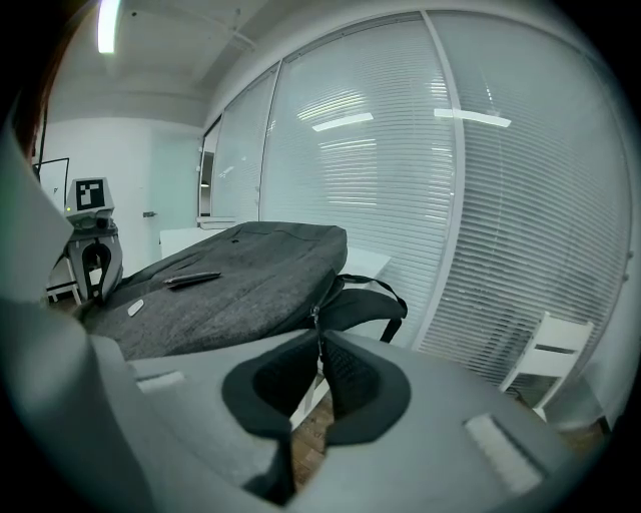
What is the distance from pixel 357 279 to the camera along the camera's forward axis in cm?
29.7

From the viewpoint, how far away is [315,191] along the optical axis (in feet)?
2.43

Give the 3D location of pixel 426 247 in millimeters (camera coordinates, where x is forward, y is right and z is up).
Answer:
(502, 389, 30)

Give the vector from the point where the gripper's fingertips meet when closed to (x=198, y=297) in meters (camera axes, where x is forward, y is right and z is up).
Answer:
(0.017, -0.116, 0.012)

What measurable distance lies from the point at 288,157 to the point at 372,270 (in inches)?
32.56

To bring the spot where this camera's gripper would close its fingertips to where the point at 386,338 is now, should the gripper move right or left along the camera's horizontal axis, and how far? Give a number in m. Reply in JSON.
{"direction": "right", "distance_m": 0.148}

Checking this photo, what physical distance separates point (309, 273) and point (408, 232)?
0.52 metres

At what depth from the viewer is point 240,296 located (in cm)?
12.9

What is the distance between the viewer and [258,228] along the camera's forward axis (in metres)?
0.36

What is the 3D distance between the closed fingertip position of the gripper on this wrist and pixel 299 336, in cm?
1.3

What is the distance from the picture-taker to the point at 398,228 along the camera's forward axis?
55.3cm

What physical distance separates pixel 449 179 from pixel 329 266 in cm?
57.9

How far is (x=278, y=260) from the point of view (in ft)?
0.81

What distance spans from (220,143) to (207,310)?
7.066 ft

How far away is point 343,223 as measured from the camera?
27.03 inches

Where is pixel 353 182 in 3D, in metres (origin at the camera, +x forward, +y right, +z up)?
(0.625, 0.136, 0.324)

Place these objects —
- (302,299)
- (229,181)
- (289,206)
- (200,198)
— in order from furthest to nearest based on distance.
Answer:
(200,198) → (229,181) → (289,206) → (302,299)

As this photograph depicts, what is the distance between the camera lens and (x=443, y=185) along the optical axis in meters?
0.43

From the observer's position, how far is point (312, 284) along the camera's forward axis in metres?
0.14

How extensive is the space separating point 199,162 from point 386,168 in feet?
9.80

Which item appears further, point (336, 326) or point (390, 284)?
point (390, 284)

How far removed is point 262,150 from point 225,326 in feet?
4.00

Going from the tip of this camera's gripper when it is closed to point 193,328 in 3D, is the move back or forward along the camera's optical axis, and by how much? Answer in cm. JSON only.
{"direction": "back", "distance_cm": 2.1}

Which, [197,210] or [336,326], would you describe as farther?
[197,210]

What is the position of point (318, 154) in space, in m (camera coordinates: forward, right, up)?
(0.693, -0.017, 0.520)

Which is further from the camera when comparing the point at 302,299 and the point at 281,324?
the point at 302,299

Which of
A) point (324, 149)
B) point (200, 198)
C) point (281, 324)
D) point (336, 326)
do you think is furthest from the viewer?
point (200, 198)
